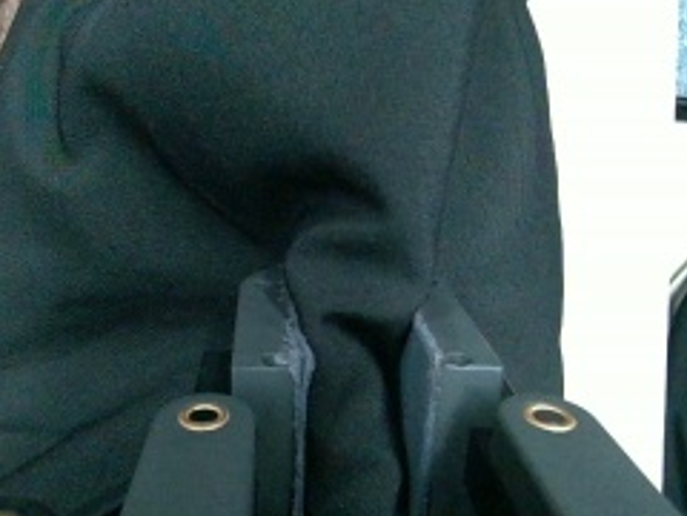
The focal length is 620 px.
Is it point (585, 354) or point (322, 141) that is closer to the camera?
point (322, 141)

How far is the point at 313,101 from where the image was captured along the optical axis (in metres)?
0.089

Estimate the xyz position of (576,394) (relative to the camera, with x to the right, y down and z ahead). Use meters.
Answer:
(0.100, 0.059, 0.277)

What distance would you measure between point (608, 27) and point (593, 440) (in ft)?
1.004

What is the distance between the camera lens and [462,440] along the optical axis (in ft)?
0.256

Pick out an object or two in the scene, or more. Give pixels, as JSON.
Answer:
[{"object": "black garment", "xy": [250, 116]}]

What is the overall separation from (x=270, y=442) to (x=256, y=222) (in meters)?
0.039

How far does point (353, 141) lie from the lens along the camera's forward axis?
8.8 centimetres

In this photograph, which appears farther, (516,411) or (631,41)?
(631,41)

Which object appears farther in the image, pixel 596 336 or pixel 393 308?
pixel 596 336

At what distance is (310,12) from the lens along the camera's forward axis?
92 millimetres

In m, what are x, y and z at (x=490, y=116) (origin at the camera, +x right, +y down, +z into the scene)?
(0.029, -0.028, 0.128)

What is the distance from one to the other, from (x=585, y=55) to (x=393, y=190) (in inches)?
10.72

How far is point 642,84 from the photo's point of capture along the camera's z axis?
0.317 meters

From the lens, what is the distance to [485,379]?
0.077 metres

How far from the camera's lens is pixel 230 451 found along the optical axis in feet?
0.209

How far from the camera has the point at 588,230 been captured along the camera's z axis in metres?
0.297

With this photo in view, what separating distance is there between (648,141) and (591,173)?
0.032m
